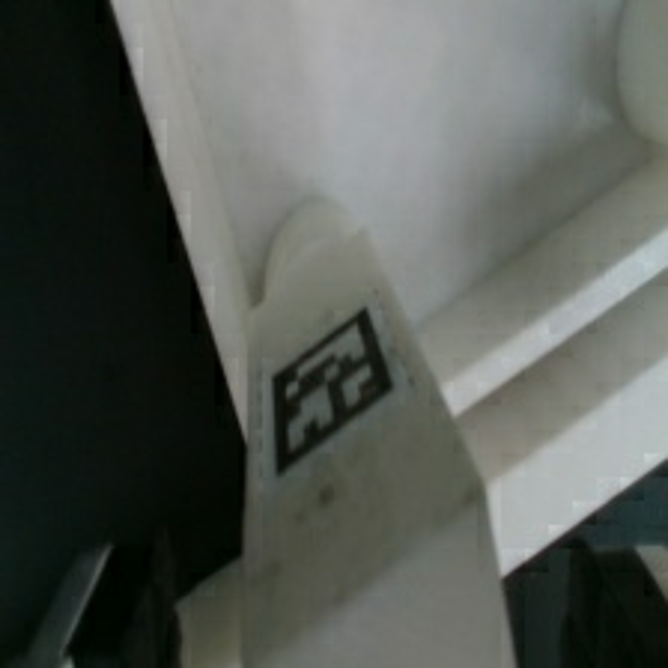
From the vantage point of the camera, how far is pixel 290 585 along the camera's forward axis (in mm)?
61

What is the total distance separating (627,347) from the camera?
5.48 inches

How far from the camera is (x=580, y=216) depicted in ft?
0.508

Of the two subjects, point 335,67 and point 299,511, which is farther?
point 335,67

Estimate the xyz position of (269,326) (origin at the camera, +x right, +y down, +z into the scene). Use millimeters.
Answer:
(-16, 0, 108)

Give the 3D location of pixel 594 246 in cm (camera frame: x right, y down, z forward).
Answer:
(7.8, -1.4, 14.4)

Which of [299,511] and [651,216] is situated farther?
[651,216]

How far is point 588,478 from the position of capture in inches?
5.55

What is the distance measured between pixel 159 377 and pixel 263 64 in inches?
2.48

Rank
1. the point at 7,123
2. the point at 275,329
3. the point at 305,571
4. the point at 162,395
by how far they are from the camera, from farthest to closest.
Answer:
the point at 162,395, the point at 7,123, the point at 275,329, the point at 305,571

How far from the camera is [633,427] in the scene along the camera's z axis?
0.459 feet

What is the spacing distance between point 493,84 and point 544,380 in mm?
52

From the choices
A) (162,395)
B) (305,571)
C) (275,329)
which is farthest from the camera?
(162,395)

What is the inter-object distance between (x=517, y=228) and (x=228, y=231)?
0.301 ft

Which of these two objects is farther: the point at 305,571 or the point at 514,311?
the point at 514,311

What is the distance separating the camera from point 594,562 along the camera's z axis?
78 mm

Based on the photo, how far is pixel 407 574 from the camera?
0.058m

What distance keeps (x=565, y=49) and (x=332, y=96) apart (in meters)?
0.071

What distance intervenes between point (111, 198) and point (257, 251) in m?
0.042

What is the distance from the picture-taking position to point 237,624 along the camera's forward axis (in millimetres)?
148

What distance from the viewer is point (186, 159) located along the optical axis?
4.32 inches

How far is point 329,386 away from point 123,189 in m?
0.083

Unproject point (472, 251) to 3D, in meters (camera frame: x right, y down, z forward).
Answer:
(0.044, -0.014, 0.153)
